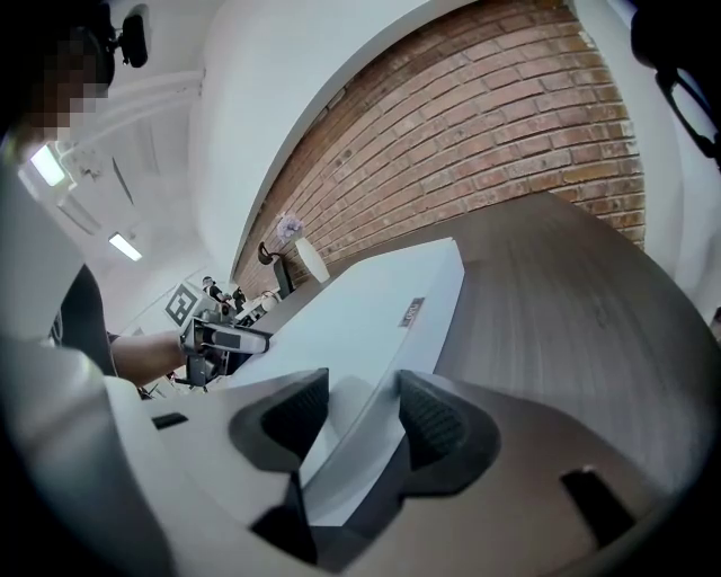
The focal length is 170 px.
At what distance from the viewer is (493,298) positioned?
0.187m

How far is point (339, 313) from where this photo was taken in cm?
19.9

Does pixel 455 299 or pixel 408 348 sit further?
pixel 455 299

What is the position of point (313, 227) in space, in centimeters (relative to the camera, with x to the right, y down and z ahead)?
(-31.6, -39.0, 105.0)

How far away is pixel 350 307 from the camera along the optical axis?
0.200 metres

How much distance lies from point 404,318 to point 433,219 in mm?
625

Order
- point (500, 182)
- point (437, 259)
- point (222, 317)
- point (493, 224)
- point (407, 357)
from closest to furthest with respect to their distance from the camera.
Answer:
point (407, 357) < point (437, 259) < point (222, 317) < point (493, 224) < point (500, 182)

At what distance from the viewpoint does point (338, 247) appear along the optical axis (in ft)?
3.394

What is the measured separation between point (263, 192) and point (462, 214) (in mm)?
1211

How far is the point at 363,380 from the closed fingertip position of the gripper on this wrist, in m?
0.017

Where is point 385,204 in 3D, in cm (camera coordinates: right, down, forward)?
(10.5, -36.7, 70.8)

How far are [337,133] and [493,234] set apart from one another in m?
0.762

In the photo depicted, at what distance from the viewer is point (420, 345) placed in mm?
140

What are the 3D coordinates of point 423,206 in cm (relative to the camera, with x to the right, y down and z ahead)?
(24.4, -32.2, 62.4)

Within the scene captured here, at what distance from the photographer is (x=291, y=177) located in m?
0.900

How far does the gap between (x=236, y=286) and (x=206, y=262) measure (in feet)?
3.474

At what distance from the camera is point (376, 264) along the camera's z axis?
30.2 centimetres

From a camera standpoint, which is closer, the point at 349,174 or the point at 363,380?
the point at 363,380

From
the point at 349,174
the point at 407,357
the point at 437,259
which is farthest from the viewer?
the point at 349,174

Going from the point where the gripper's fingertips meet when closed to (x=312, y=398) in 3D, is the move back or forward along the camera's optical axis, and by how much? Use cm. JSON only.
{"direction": "back", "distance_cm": 1.8}

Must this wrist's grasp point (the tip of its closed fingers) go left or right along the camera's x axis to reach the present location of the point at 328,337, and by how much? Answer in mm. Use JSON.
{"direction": "left", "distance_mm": 26}

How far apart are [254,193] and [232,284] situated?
140.73 inches

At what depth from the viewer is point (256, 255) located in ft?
6.009

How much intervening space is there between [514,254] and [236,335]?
44.8 centimetres

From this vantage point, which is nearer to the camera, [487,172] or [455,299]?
[455,299]

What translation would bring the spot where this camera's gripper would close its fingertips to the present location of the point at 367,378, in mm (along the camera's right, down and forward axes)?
(11, 12, 6)

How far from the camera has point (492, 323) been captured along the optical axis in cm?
15.9
